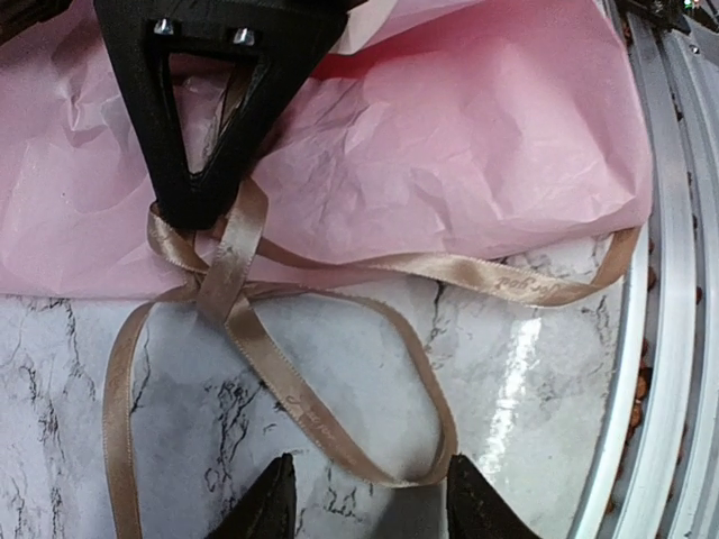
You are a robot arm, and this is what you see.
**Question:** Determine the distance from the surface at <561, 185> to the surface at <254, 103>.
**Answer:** approximately 89 millimetres

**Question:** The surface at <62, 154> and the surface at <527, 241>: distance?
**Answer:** approximately 165 millimetres

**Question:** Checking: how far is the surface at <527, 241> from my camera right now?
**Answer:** approximately 106 millimetres

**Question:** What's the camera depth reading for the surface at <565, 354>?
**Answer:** approximately 112 millimetres

